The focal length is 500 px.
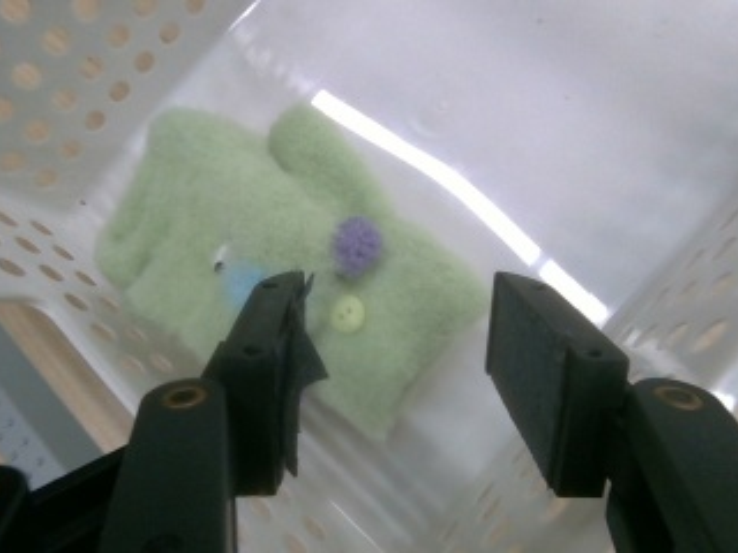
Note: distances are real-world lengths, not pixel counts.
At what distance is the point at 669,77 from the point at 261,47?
160 millimetres

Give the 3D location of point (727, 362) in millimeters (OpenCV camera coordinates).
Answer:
(67, 16, 95)

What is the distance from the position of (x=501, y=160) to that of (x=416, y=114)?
1.50 inches

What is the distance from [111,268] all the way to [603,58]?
19.9 cm

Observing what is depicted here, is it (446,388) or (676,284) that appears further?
(446,388)

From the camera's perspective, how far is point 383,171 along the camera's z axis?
197mm

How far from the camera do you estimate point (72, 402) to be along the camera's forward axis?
0.202m

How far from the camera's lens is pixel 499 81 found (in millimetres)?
194

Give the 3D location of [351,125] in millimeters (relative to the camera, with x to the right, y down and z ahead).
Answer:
(-7, -61, 201)

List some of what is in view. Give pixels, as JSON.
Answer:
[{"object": "folded green fleece cloth", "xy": [257, 243]}]

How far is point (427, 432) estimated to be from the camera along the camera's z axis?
0.585 feet

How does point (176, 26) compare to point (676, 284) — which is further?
point (176, 26)

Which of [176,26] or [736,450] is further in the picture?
[176,26]

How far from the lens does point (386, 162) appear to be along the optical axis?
197 mm

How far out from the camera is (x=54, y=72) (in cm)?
17.6

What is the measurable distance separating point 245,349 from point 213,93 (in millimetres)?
174

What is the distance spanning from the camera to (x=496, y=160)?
0.190 meters

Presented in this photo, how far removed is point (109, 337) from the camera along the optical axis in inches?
6.23
